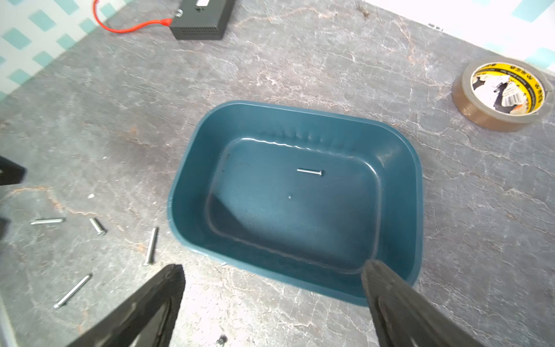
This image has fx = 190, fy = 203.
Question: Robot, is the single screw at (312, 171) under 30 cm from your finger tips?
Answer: yes

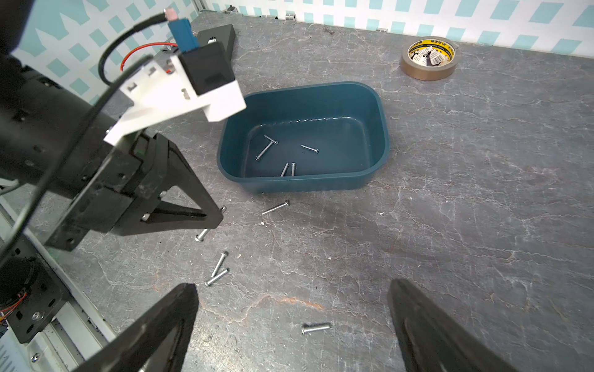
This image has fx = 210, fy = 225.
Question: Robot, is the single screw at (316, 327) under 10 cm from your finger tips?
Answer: no

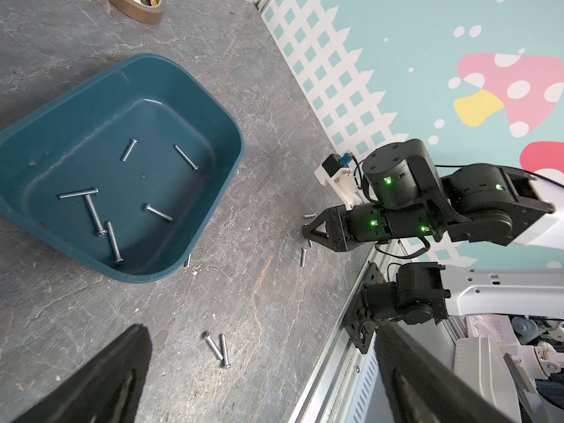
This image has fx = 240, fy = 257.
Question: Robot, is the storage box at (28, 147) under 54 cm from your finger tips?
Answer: yes

